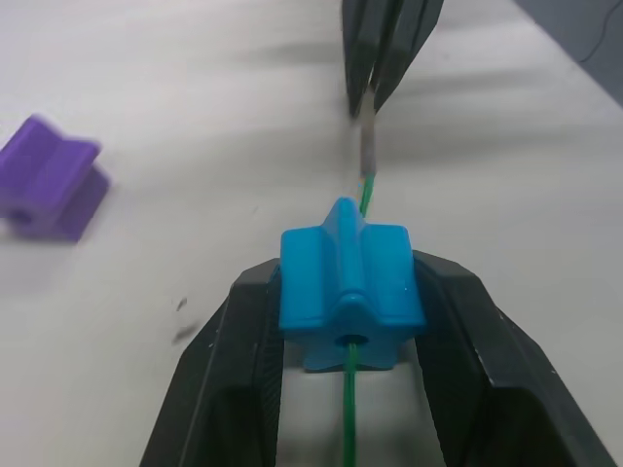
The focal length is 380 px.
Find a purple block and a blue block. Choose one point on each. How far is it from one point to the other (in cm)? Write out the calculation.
Purple block: at (53, 187), depth ≈ 12.2 cm
Blue block: at (348, 287), depth ≈ 7.3 cm
Gap across the image ≈ 9.4 cm
Depth gap = 12.2 - 7.3 = 4.9 cm
Distance = sqrt(gap across the image^2 + depth gap^2) = sqrt(9.4^2 + 4.9^2) = 10.6 cm
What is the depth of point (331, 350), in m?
0.085
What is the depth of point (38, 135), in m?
0.123
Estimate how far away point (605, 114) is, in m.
0.147
